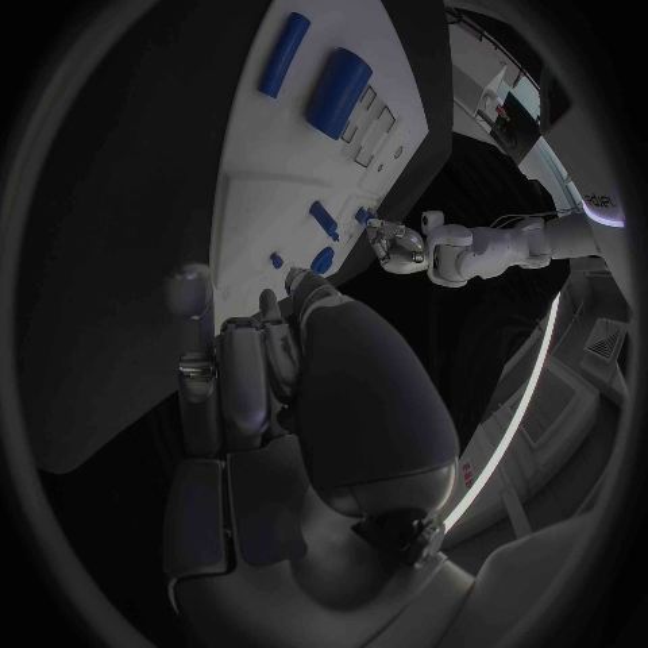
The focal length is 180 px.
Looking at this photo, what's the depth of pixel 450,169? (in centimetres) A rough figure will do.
roughly 89 cm
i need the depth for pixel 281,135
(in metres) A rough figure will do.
roughly 0.12 m
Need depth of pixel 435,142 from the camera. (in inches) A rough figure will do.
roughly 13 in
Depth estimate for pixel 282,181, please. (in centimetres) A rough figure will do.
roughly 15 cm
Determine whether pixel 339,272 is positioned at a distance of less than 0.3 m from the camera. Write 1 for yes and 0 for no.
0
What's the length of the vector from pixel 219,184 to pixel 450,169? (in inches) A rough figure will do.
roughly 58 in
